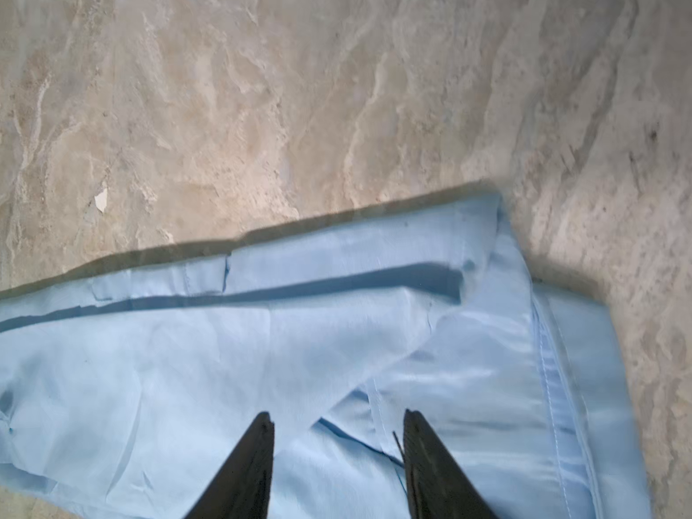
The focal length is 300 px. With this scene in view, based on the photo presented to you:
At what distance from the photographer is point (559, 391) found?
0.164 meters

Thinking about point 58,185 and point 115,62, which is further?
point 58,185

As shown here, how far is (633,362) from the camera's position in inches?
6.53

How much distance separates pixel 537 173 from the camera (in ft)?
0.537

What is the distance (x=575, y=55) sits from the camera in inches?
5.97

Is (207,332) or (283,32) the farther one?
(207,332)

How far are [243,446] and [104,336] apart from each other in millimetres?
234

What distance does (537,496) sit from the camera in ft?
0.589

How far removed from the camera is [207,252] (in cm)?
23.3

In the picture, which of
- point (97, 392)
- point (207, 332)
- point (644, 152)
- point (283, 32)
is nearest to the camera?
point (644, 152)

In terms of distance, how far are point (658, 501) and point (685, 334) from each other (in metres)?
0.093

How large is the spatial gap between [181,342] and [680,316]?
0.299 meters

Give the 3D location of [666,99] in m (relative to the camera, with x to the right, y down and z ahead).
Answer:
(0.150, -0.071, 0.145)

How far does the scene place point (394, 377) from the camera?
7.58 inches

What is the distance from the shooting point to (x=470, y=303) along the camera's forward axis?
16.6cm

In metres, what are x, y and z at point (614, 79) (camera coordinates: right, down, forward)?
(0.130, -0.082, 0.149)

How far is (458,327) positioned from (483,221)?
2.24 inches

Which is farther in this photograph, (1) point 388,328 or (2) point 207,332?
(2) point 207,332

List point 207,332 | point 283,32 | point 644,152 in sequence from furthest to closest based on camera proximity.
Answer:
point 207,332 → point 283,32 → point 644,152

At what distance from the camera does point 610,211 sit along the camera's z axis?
0.157 m

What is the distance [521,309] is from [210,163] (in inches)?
8.65

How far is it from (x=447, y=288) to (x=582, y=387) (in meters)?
0.076

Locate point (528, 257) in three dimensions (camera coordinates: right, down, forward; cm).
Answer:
(10.2, -0.1, 17.2)
